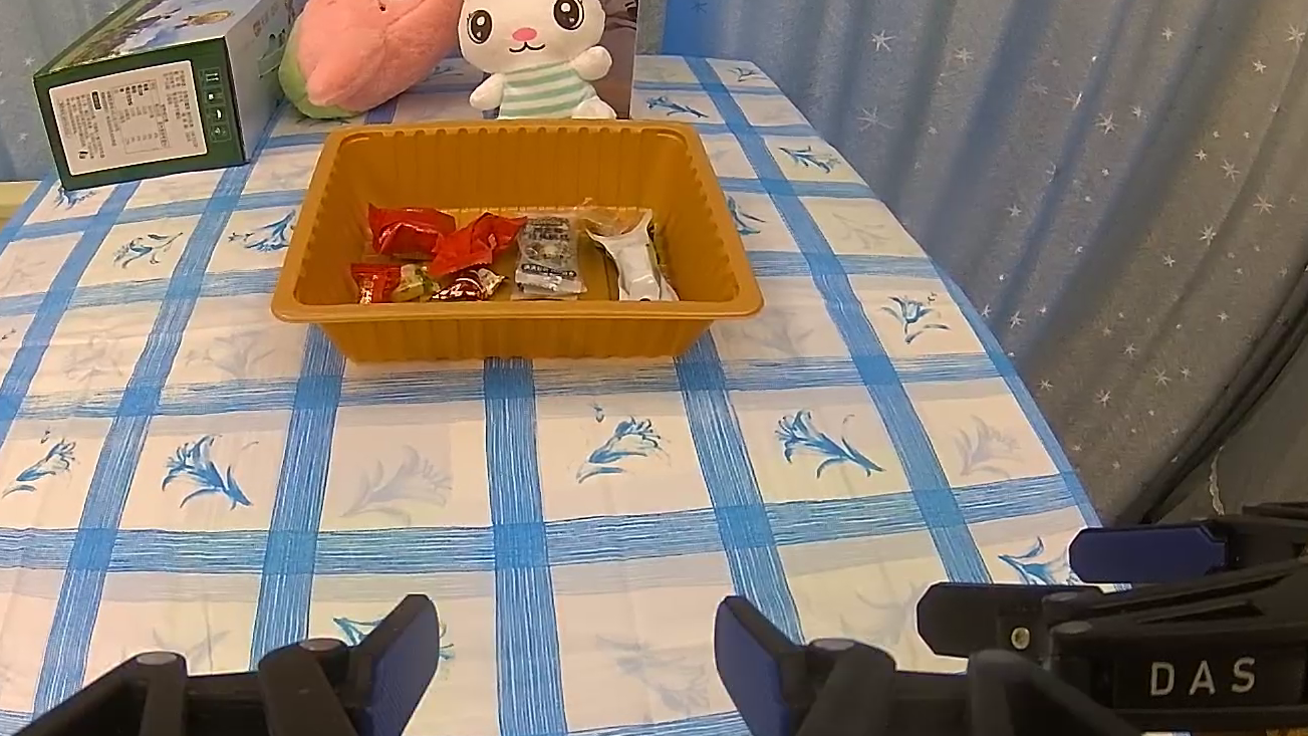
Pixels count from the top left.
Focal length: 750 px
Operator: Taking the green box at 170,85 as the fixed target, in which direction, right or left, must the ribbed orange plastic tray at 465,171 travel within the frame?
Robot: left
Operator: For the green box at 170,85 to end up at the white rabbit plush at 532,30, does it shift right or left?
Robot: right
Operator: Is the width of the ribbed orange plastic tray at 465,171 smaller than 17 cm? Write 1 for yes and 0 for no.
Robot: 0
